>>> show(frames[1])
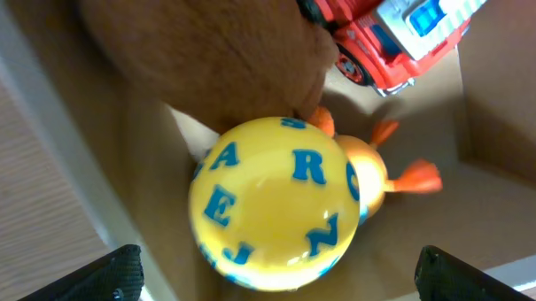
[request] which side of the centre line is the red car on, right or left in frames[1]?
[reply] Right
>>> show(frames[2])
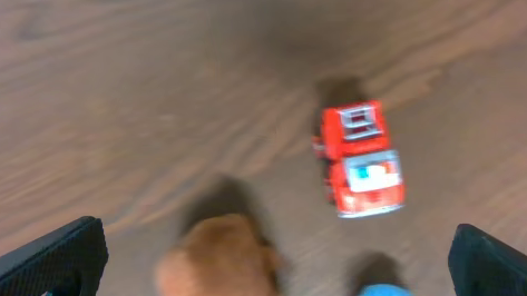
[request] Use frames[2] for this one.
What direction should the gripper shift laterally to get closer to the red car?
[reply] Right
